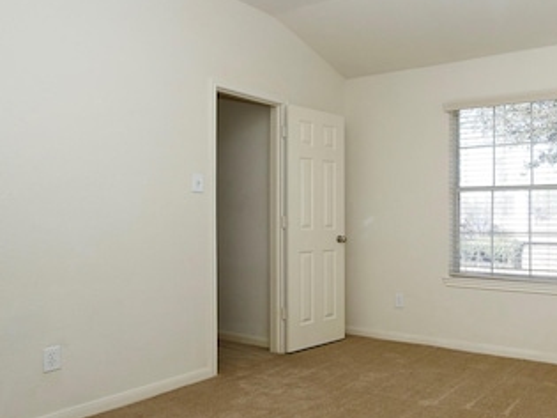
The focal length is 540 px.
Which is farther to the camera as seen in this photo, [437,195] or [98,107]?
[437,195]

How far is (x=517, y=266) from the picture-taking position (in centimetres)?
404

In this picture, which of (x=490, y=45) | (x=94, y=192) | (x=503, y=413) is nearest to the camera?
(x=503, y=413)

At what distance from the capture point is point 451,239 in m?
4.40

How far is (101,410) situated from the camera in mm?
3318

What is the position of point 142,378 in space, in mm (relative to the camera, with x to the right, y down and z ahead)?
(-809, 1048, 3554)

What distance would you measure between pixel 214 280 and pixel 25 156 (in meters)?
1.44

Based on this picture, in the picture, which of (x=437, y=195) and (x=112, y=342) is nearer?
(x=112, y=342)

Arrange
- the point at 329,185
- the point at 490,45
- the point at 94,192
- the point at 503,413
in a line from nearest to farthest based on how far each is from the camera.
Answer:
the point at 503,413 < the point at 94,192 < the point at 490,45 < the point at 329,185

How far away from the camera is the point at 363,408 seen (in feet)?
10.1

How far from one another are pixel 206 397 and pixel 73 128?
5.73 feet

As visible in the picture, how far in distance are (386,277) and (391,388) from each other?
5.11ft

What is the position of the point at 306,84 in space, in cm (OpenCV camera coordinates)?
(27, -108, 475)

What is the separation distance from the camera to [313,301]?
15.2 feet

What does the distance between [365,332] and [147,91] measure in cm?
282

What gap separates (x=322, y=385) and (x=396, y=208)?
1.85m

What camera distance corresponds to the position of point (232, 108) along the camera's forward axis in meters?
5.14

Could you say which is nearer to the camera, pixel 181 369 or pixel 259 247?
pixel 181 369

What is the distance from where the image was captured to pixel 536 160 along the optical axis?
3.90 m

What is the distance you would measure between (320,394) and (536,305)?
5.95ft

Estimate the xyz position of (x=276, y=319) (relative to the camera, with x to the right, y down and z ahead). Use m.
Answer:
(0.01, 0.91, 4.51)

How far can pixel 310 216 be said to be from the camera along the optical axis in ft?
15.1

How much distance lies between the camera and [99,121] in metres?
3.37
